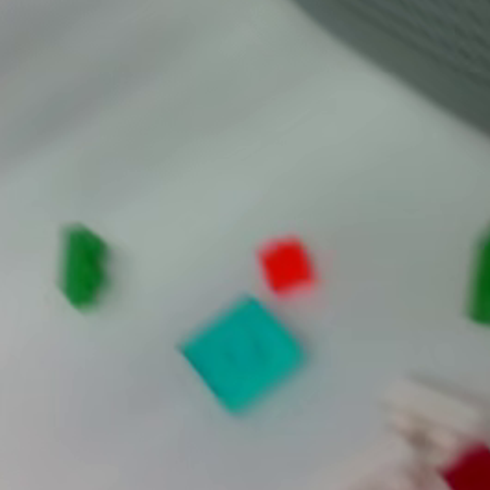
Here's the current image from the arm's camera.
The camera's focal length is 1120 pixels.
Q1. In the real world, how wide is the teal block in cm?
A1. It's about 3.2 cm across.

Q2. How far away from the viewer does the teal block sit in cm?
A2. It's roughly 37.6 cm from the lens.

